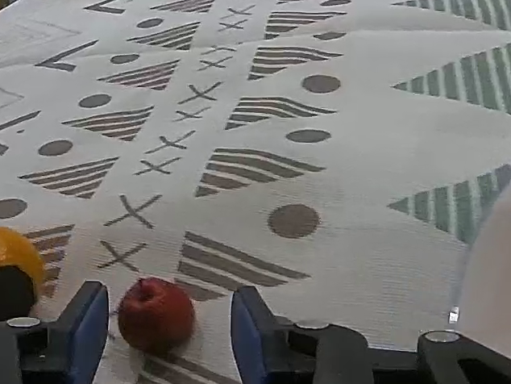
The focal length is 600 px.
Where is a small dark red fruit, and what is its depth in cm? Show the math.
Location: (157, 313)
Endpoints: (155, 277), (155, 353)
Size in pixels = 353 - 277 = 76 px
Physical size ≈ 2.5 cm
Depth = focal length × physical size / size in pixels = 600 × 2.5 / 76 = 19.7 cm
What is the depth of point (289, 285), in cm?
19.6
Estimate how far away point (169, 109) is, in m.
0.30
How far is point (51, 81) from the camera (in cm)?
36.9
